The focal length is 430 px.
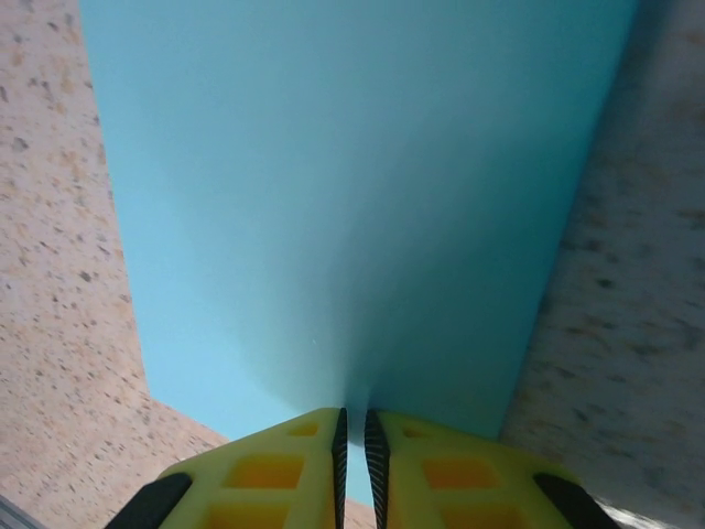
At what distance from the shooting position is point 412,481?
0.06m

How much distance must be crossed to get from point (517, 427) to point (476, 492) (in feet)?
0.07

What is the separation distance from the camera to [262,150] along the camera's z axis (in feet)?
0.25

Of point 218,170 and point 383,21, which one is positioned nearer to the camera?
point 383,21

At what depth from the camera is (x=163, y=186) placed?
0.09 meters

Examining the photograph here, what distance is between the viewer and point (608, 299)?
0.06 m

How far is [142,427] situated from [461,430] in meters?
0.11

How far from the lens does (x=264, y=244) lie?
85 mm

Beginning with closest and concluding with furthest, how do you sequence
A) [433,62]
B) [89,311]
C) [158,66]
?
[433,62], [158,66], [89,311]

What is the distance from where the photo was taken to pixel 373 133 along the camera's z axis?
0.07 meters

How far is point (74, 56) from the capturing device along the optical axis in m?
0.09

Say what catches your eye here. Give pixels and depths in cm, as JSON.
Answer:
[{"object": "cyan paper", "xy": [353, 198], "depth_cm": 7.2}]

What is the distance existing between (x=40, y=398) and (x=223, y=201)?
14.8cm

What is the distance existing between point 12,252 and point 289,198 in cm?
11.1

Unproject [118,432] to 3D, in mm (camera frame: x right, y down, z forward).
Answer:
(-84, 58, 151)

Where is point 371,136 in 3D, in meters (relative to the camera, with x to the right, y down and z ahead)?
(0.003, -0.020, 0.066)

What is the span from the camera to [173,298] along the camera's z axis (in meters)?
0.10

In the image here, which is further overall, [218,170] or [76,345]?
[76,345]
